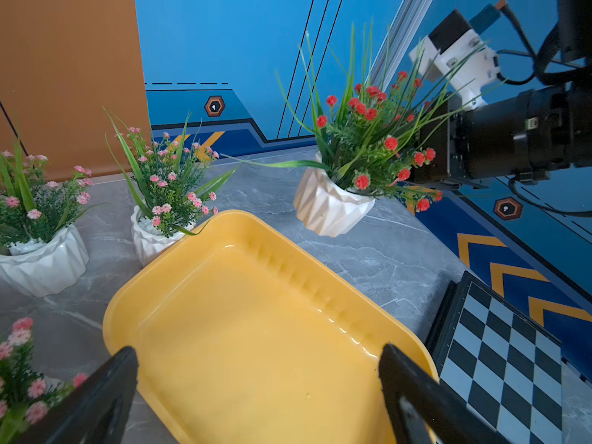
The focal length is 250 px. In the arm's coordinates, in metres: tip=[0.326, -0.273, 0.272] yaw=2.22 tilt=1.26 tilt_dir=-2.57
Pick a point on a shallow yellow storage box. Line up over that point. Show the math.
Shallow yellow storage box: pixel (250, 326)
Going straight down, the gripper lands at: (208, 438)
Gap right in the picture: about 0.042 m
Gap up in the picture: about 0.117 m
Picture right, in the arm's axes = (cos(yaw), sin(yaw)) = (cos(2.22), sin(2.22)) = (-0.605, 0.797)
Picture up, in the arm's axes = (-sin(yaw), cos(yaw)) = (-0.797, -0.605)
Move = gap right * picture right + gap up * picture up = 0.042 * (-0.605, 0.797) + 0.117 * (-0.797, -0.605) = (-0.119, -0.037) m
Goal = tip + move = (0.326, -0.273) + (-0.119, -0.037) = (0.207, -0.310) m
Distance to move = sqrt((-0.119)^2 + (-0.037)^2) = 0.125 m
Lined up before the move (within 0.02 m)? 0.125 >= 0.02, so no
